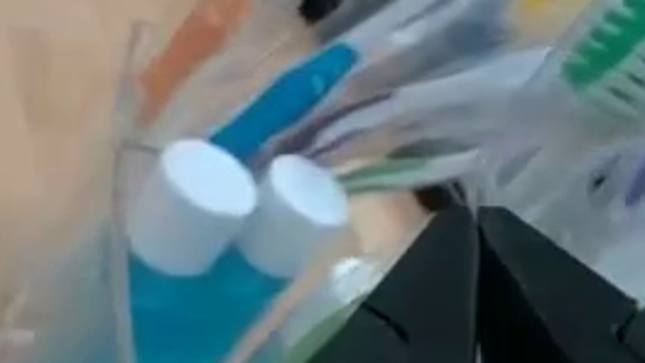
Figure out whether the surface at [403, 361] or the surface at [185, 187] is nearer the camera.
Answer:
the surface at [403, 361]
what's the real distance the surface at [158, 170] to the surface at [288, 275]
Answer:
approx. 3.6 cm
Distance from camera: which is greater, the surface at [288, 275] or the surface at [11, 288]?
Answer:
the surface at [11, 288]
